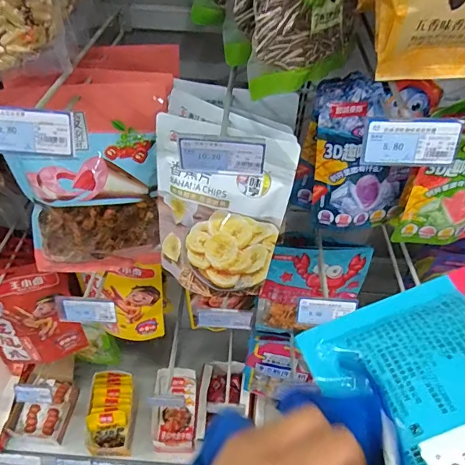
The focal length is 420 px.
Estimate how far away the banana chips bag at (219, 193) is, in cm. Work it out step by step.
Edges: (206, 121), (206, 296)
Real span: about 21.0 cm
Apparent span = 296 - 121 = 175 px
Distance from the camera = focal length * real span / apparent span = 420 * 21.0 / 175 = 50.4 cm
